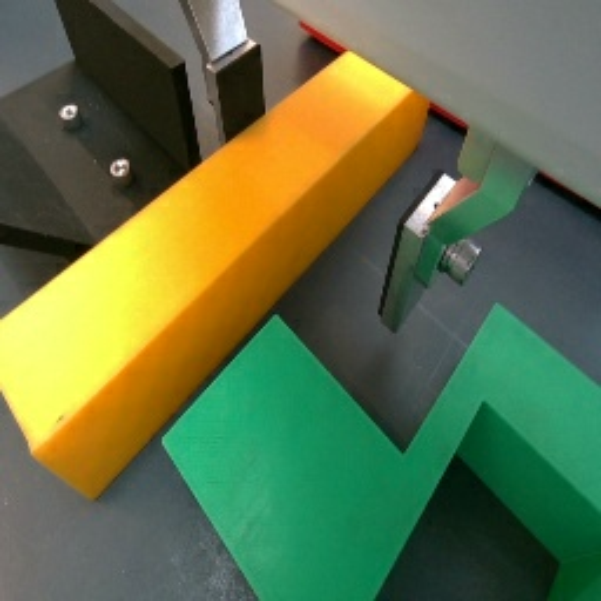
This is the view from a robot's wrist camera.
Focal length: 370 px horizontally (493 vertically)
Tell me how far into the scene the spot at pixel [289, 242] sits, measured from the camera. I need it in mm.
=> around 143 mm
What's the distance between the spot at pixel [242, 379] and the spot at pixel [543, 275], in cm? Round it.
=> around 14 cm
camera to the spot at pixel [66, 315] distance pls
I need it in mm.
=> around 110 mm
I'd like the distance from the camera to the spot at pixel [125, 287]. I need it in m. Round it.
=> around 0.11 m
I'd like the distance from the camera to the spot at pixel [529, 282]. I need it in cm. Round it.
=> around 16 cm
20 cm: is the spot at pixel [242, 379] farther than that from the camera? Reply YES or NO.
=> NO
